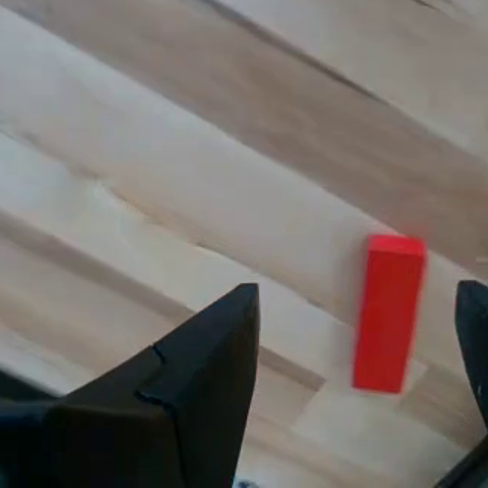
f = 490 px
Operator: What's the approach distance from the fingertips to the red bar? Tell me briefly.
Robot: 9 centimeters more.
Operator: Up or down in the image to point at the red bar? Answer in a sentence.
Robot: Camera frame says down.
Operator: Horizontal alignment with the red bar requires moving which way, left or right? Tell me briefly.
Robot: Right, I think.
